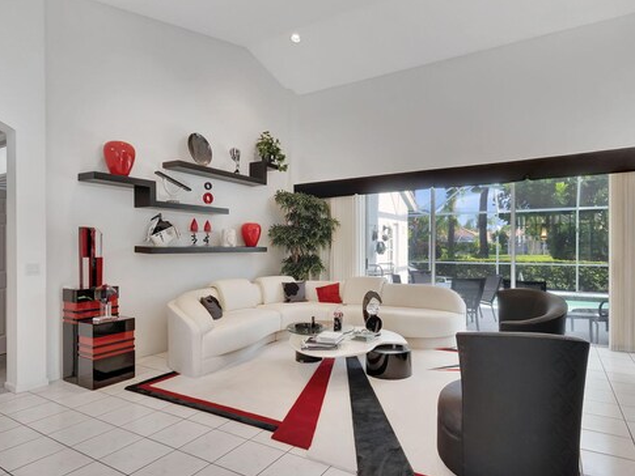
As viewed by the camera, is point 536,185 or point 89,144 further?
point 536,185

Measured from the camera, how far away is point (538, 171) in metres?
5.33

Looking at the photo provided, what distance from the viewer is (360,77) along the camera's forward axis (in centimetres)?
677

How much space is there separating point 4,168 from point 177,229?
2.07 meters

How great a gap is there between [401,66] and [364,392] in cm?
506

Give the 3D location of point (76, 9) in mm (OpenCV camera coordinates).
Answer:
(-2559, -2437, 4534)

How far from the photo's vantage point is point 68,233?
4.40m

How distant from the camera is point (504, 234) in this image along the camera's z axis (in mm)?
6071

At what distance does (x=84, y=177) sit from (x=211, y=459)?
328cm

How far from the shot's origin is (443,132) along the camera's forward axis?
6089mm

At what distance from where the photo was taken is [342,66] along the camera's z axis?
658cm

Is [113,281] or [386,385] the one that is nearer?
[386,385]

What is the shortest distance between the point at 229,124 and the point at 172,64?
44.8 inches

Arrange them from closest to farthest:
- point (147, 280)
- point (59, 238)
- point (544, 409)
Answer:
point (544, 409) → point (59, 238) → point (147, 280)

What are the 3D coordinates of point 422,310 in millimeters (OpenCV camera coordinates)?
(1451, 1002, 5365)

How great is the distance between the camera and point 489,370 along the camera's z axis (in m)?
2.06

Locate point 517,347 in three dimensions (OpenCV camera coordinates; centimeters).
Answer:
(105, 57, 199)

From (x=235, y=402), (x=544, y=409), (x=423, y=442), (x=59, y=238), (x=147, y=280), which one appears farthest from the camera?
(x=147, y=280)

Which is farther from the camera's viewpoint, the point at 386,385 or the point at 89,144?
the point at 89,144

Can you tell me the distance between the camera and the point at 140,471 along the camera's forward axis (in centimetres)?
247

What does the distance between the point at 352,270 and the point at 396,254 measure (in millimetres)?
895

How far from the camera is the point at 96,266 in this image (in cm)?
434

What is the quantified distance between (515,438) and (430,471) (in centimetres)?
58
